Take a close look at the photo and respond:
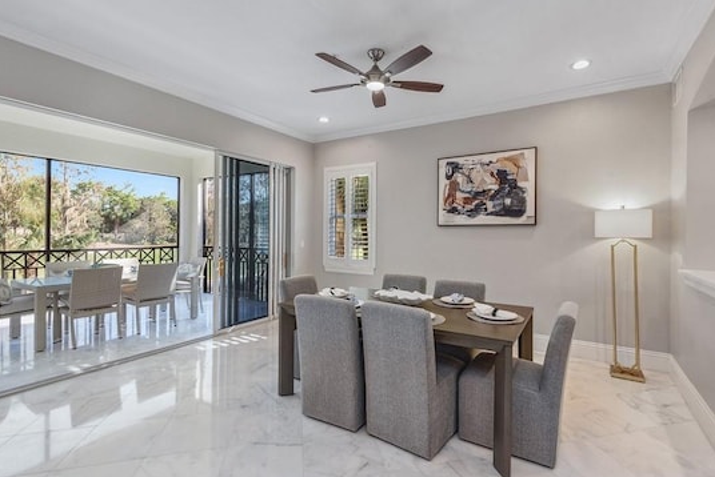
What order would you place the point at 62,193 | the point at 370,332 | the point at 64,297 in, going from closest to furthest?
the point at 370,332, the point at 64,297, the point at 62,193

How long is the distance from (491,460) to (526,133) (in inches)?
131

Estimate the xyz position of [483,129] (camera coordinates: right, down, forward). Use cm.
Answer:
(152, -131, 423)

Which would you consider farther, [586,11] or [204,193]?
[204,193]

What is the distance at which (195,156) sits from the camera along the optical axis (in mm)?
7630

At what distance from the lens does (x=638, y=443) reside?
2165mm

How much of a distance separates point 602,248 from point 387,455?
9.72 ft

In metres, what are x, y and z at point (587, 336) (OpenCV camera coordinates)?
(2.44, 1.03, 3.64)

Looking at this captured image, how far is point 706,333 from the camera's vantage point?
231 centimetres

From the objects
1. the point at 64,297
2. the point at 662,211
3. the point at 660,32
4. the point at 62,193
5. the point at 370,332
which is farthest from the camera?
the point at 62,193

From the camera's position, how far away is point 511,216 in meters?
3.99

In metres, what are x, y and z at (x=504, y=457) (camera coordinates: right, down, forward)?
(0.80, 1.18, 1.89)

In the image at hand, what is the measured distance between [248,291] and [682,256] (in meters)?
4.76

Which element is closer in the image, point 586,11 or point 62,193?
point 586,11

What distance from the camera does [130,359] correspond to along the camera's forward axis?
3.77 meters

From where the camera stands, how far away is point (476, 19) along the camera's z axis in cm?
251

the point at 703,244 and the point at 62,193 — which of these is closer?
the point at 703,244

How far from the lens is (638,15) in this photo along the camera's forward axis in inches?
94.2

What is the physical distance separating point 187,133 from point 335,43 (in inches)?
82.3

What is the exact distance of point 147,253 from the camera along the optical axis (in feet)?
24.1

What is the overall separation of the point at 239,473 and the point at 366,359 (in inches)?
35.8

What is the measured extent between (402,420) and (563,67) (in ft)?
10.7

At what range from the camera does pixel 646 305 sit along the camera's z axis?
3.33 m
